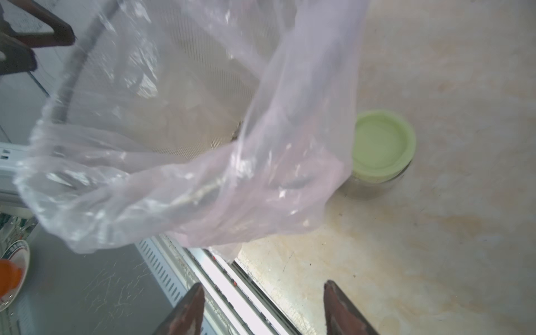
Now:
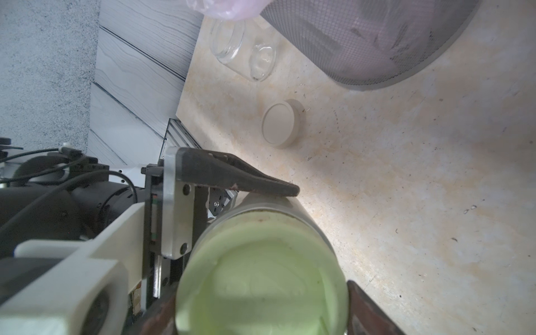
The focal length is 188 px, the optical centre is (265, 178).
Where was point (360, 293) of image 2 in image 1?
on the gripper
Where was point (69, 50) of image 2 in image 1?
out of view
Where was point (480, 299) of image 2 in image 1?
[357, 250]
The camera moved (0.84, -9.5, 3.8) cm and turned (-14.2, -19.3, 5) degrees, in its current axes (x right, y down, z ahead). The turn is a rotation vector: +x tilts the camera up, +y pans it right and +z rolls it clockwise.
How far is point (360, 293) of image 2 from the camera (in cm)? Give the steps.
In image 1: it moves with the camera, so can't triangulate
Depth by eye ≈ 8.3 cm
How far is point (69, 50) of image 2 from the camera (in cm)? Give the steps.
In image 1: out of view, so can't triangulate
Depth by eye ≈ 44.1 cm
